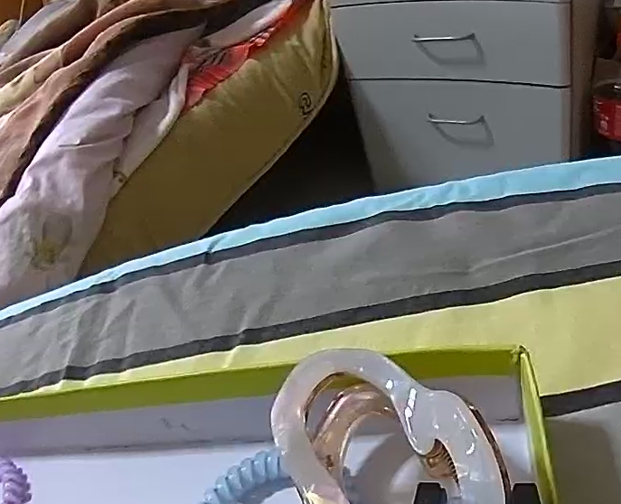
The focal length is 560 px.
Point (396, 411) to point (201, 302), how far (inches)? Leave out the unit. 5.2
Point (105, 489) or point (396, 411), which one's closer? point (396, 411)
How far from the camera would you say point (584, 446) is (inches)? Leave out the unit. 5.5
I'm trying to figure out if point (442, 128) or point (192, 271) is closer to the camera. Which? point (192, 271)
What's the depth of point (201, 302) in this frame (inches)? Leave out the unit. 9.4
